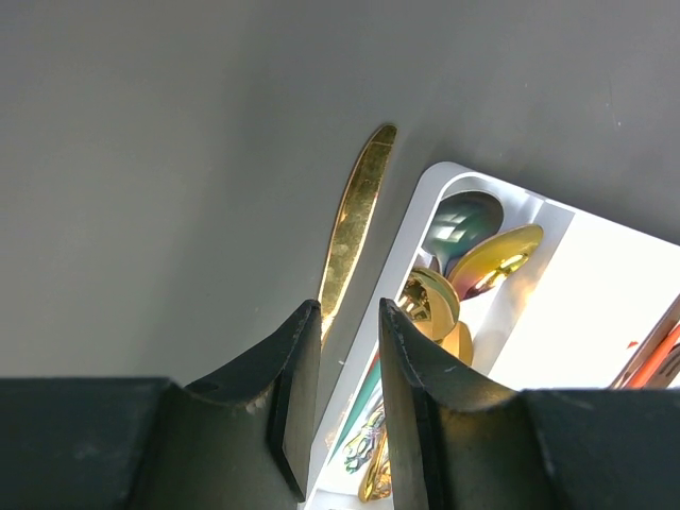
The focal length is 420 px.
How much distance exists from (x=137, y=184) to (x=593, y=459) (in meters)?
0.239

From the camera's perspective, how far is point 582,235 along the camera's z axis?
0.264 meters

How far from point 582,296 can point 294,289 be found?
0.640 feet

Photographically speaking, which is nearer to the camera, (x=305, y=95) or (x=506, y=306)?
(x=305, y=95)

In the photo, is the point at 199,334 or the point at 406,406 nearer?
the point at 406,406

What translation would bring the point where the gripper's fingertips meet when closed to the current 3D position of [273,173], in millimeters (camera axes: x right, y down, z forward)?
(-41, -65, 81)

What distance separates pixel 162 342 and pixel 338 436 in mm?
131

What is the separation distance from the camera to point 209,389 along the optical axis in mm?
72

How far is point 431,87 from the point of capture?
223 mm

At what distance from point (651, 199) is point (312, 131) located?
21.9cm

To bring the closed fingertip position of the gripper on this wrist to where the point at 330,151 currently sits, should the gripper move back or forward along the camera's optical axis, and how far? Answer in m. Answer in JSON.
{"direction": "forward", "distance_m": 0.080}

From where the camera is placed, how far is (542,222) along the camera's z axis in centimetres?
24.5

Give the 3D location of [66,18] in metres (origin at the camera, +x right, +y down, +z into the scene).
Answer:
(-0.131, -0.111, 0.192)

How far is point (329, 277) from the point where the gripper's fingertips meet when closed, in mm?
108

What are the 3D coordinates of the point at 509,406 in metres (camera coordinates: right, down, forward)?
(0.014, 0.013, 0.035)

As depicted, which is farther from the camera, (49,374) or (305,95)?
(49,374)

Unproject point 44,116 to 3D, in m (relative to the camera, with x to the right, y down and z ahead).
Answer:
(-0.151, -0.070, 0.206)

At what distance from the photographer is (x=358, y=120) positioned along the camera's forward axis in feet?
0.737

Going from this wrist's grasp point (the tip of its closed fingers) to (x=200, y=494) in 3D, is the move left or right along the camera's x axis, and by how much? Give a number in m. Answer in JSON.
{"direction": "left", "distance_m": 0.016}

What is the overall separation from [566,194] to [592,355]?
5.01 inches

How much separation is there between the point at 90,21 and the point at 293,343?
0.195 m

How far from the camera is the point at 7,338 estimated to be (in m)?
0.247

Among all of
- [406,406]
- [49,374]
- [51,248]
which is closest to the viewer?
[406,406]

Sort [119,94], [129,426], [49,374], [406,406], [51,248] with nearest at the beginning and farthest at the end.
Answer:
[129,426], [406,406], [119,94], [51,248], [49,374]

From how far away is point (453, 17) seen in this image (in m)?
0.211

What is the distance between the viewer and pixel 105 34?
0.196 m

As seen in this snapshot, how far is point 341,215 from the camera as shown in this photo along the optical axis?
24.3 centimetres
